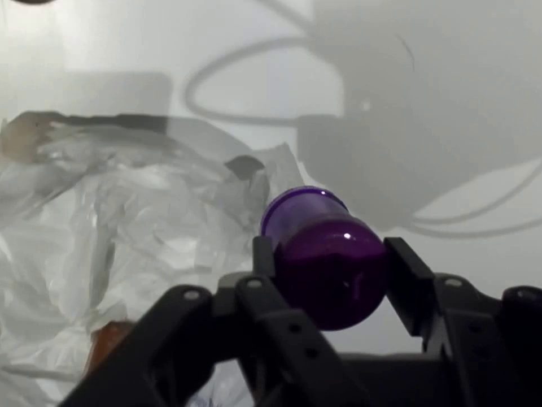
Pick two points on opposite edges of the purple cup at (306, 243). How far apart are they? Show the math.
Actual span ≈ 6.4 cm
Edge pixels: (267, 206), (374, 309)
Span in the image = √((374 - 267)² + (309 - 206)²) = 149 px
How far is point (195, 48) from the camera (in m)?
0.275
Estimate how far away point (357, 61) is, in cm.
29.3
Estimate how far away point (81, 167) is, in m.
0.234
